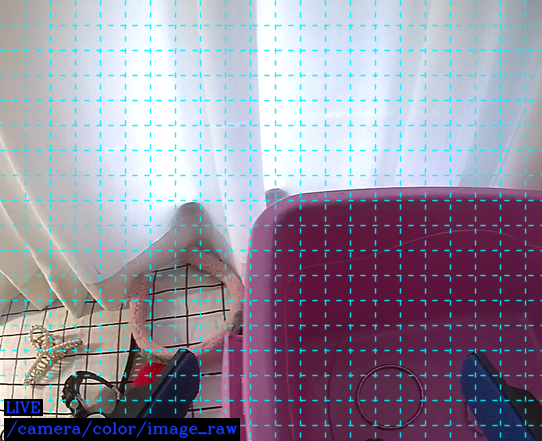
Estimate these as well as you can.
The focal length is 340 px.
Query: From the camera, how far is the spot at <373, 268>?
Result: 0.281 m.
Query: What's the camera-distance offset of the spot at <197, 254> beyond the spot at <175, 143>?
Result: 0.094 m.
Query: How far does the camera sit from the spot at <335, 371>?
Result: 0.326 m.
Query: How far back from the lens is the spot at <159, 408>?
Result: 0.080 m.
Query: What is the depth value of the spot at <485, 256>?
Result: 0.273 m.
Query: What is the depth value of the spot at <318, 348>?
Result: 0.343 m.
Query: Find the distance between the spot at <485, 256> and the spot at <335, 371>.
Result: 0.196 m.
